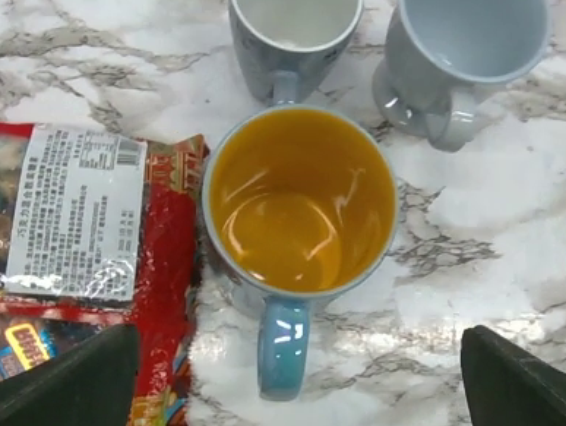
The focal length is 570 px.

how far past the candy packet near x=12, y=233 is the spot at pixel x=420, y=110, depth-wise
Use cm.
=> 5.5 cm.
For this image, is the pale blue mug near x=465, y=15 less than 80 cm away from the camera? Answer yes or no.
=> Yes.
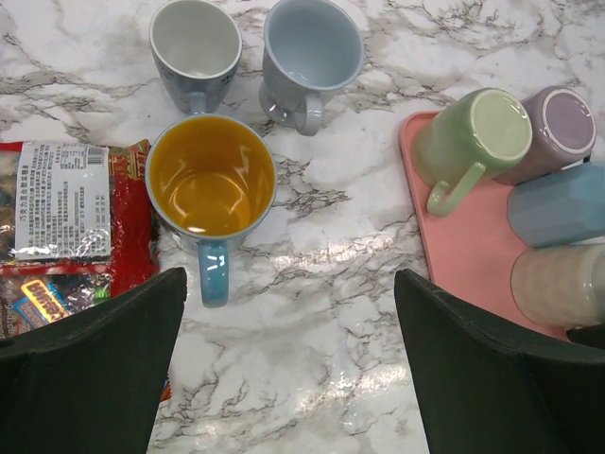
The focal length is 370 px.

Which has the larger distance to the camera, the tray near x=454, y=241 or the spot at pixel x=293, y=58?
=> The tray near x=454, y=241.
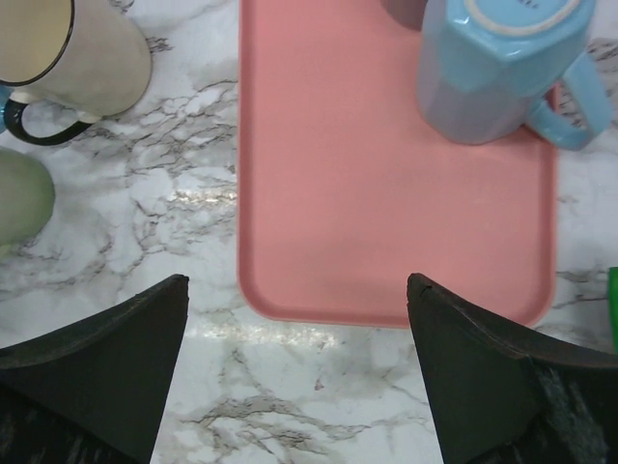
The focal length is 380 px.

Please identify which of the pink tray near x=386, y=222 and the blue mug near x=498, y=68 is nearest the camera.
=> The blue mug.
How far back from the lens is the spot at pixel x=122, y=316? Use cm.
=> 10.1 cm.
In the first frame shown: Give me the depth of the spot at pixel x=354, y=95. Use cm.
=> 38.8 cm.
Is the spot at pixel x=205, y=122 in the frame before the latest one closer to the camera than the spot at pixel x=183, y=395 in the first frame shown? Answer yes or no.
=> Yes.
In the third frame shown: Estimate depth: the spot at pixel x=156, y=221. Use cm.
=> 32.2 cm.
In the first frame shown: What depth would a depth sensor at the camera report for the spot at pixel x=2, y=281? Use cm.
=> 28.4 cm.
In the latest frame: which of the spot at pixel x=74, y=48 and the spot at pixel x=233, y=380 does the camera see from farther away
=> The spot at pixel x=233, y=380.
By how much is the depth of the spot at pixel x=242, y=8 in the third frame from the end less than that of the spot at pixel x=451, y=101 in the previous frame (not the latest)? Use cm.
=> 14.4 cm.
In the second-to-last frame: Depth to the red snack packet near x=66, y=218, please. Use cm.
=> 27.3 cm.
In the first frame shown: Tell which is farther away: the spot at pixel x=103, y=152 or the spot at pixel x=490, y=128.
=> The spot at pixel x=490, y=128.
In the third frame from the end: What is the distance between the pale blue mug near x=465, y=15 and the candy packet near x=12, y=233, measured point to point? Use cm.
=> 27.5 cm.
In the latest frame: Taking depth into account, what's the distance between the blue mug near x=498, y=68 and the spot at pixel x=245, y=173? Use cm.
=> 19.0 cm.
